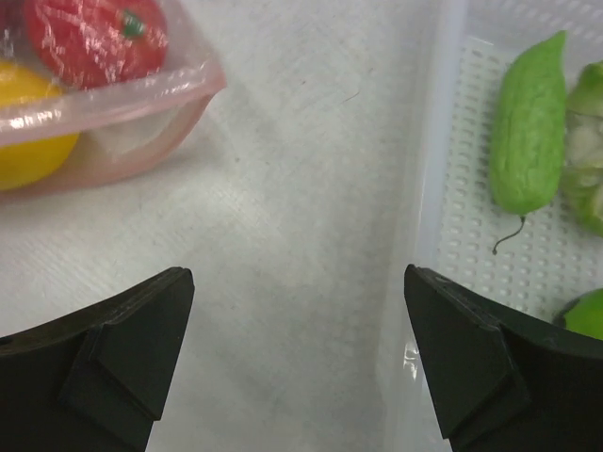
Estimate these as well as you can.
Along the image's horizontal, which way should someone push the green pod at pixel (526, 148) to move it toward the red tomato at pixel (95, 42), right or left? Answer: Left.
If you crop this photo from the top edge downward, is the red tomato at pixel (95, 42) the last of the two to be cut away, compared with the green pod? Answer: No.
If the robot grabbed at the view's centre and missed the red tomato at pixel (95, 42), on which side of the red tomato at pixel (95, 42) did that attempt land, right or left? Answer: Right.
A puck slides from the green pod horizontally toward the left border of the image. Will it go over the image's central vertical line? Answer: Yes.
